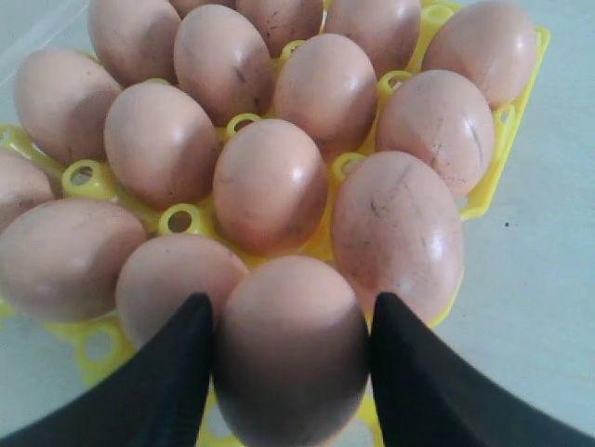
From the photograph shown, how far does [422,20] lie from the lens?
215mm

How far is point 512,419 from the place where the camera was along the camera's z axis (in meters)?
0.067

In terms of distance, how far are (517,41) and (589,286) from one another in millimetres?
107

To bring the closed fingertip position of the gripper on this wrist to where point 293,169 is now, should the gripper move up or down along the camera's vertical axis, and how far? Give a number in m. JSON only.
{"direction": "up", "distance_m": 0.044}

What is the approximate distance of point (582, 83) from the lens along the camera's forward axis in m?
0.254

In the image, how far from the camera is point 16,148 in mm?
198

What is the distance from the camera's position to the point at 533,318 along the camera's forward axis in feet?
0.627

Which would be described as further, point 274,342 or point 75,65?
point 75,65

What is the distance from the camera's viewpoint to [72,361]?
0.202 metres

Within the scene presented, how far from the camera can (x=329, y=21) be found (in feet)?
0.671

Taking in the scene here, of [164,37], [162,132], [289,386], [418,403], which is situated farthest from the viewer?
[164,37]

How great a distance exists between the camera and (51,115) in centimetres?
18.5

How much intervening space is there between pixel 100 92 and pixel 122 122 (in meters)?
0.037

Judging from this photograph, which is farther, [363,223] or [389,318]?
[363,223]

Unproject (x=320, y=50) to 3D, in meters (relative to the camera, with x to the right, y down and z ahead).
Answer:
(0.009, -0.058, 0.173)

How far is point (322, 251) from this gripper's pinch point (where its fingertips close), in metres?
0.057

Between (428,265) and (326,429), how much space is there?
58mm

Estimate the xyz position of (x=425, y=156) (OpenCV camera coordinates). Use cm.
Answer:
(4.5, -1.6, 16.0)

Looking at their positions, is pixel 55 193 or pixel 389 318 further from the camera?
pixel 55 193

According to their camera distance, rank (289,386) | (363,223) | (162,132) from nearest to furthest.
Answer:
(289,386) < (363,223) < (162,132)

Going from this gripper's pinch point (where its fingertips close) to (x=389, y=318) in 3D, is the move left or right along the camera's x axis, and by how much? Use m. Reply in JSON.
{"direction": "right", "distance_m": 0.021}

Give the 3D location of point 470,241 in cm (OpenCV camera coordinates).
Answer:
(8.0, 1.7, 21.0)

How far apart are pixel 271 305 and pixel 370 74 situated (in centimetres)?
11.6

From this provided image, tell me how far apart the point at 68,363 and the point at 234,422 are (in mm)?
165

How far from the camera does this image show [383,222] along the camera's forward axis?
0.448ft

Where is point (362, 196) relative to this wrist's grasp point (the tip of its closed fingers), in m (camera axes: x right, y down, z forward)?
(0.021, -0.034, 0.023)

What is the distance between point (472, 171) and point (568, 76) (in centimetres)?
14.1
